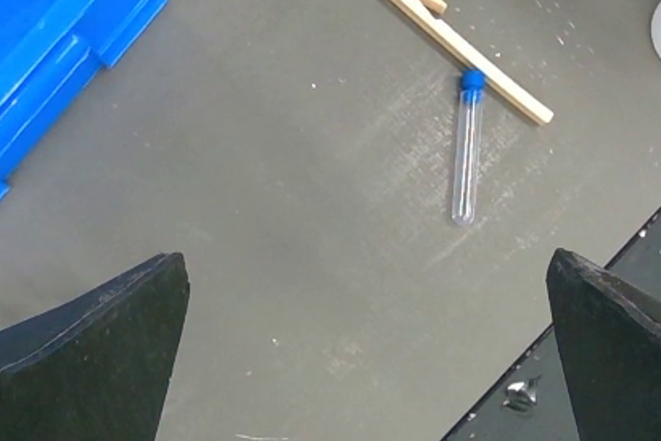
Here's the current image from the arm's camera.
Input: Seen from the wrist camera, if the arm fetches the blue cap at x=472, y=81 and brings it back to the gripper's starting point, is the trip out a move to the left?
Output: no
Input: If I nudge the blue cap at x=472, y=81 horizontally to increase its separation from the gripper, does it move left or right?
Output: right
